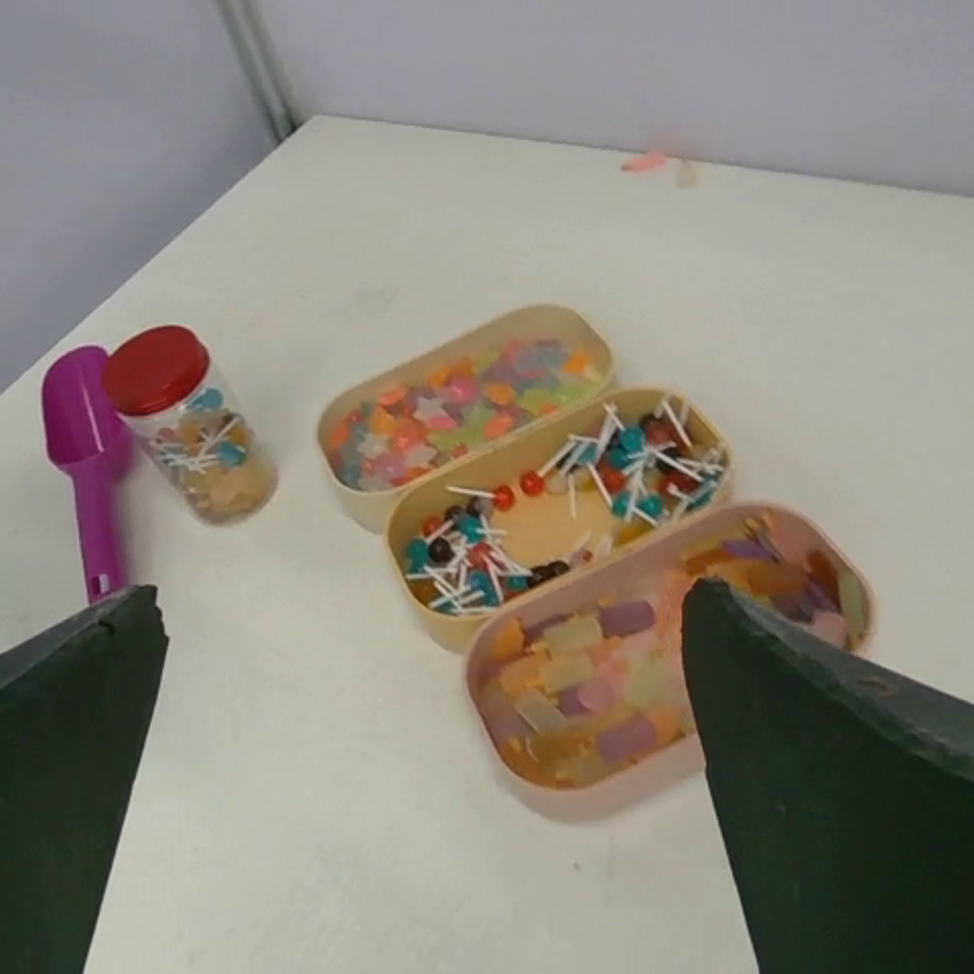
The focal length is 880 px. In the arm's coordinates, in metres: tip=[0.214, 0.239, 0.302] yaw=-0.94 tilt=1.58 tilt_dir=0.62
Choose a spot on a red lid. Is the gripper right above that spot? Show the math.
Red lid: at (159, 364)
Where the gripper would land: (606, 971)
Offset right in the image ≈ -0.201 m
Offset up in the image ≈ 0.301 m
Image right, in the arm's axes = (cos(yaw), sin(yaw)) = (cos(-0.94), sin(-0.94)) = (0.590, -0.808)
Image up, in the arm's axes = (-sin(yaw), cos(yaw)) = (0.808, 0.590)
Move = offset right * image right + offset up * image up = -0.201 * (0.590, -0.808) + 0.301 * (0.808, 0.590) = (0.125, 0.340) m
Target = tip + move = (0.214, 0.239) + (0.125, 0.340) = (0.339, 0.579) m
Distance to move = sqrt(0.125^2 + 0.340^2) = 0.362 m
Lined up (within 0.02 m)? 0.362 >= 0.02, so no
